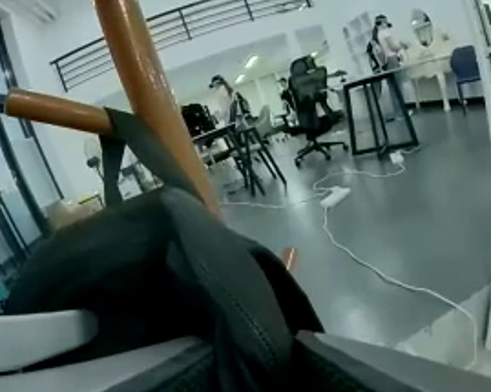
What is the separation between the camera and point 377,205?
157.8 centimetres

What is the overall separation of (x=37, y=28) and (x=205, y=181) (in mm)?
6873

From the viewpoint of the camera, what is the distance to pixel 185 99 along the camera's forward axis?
5.488 metres

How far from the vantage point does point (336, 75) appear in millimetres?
5194

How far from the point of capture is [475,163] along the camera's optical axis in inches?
60.08

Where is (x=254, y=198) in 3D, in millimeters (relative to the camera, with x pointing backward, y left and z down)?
(-2638, -88, 18)

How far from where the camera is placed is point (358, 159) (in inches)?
99.02

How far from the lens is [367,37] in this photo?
4221mm

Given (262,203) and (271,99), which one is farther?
(271,99)

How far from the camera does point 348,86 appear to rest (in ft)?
7.430

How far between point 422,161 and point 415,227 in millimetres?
968

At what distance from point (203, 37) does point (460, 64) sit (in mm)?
4677

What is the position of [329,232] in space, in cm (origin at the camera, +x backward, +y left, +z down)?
(-150.8, -47.6, 20.8)

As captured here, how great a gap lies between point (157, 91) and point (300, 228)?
1582 millimetres

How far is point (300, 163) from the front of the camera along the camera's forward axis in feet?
10.534

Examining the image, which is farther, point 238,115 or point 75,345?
point 238,115

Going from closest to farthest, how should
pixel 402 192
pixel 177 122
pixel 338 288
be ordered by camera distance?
1. pixel 177 122
2. pixel 338 288
3. pixel 402 192

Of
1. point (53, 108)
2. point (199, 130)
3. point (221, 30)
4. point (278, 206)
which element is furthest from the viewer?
point (221, 30)

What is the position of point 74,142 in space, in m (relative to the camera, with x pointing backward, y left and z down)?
(-4.406, 3.027, -0.929)

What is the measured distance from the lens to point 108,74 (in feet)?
16.443

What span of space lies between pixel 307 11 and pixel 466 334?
652.3 cm

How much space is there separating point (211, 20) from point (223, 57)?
84.8cm
